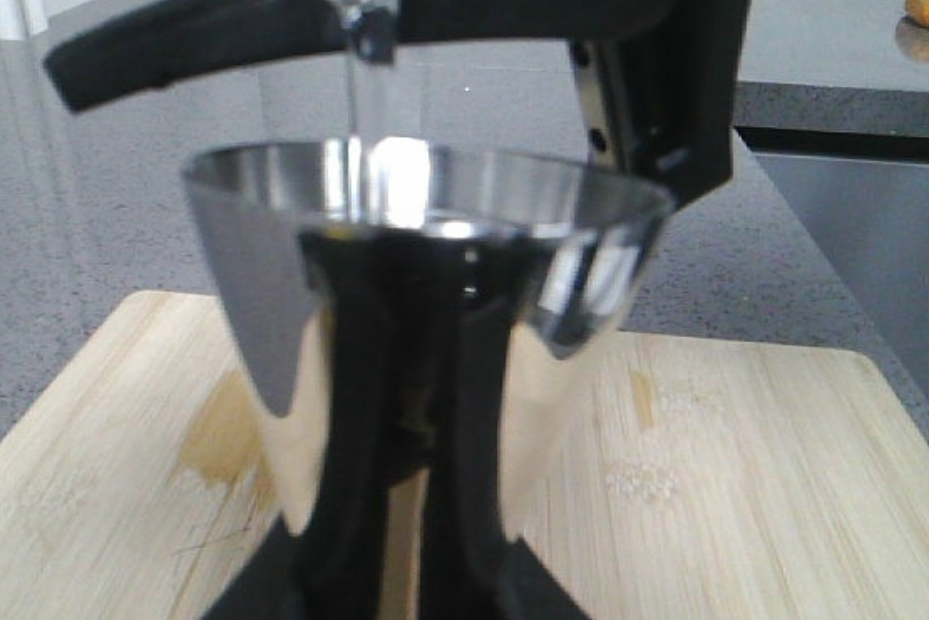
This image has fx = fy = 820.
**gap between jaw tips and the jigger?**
6.8 cm

